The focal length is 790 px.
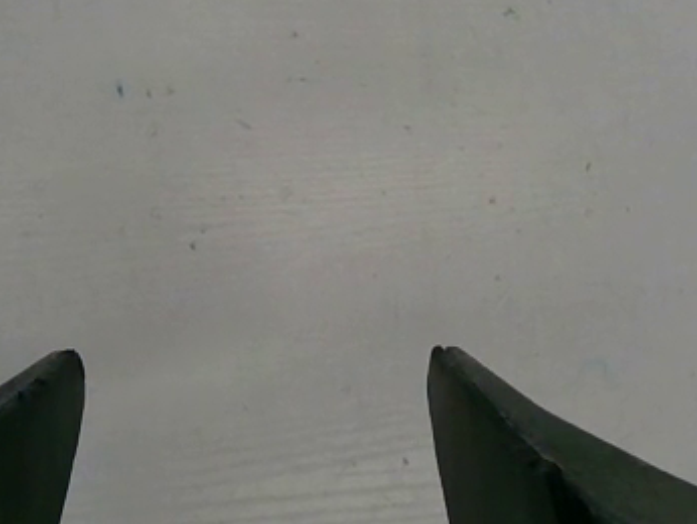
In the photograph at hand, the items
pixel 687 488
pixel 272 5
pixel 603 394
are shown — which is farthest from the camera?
pixel 603 394

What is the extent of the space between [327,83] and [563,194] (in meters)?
0.105

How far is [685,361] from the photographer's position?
13.09 inches

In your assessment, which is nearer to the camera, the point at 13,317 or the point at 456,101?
the point at 13,317

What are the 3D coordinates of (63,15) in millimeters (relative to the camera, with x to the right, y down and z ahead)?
(-105, -91, 278)

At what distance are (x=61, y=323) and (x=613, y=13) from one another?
0.832 feet

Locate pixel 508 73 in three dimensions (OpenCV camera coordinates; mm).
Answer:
(64, -76, 318)

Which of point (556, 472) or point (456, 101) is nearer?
point (556, 472)

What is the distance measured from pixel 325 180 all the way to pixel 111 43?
9.4 cm

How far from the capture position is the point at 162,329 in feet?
0.930

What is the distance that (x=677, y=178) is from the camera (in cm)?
33.4

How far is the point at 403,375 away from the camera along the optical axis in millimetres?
304

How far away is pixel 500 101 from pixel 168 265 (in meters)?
0.146

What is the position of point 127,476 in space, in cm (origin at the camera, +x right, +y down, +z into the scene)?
(-7.9, 7.7, 27.9)

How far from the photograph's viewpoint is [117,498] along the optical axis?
0.913ft

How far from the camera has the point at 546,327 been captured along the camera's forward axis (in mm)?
318

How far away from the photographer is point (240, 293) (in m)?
0.290

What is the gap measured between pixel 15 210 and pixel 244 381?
0.339 feet

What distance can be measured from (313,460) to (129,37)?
0.562ft

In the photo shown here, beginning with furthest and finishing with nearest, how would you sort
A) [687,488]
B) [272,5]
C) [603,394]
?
[603,394] > [272,5] > [687,488]

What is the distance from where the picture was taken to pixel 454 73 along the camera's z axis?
12.32 inches

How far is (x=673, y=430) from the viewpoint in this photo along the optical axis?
13.00 inches
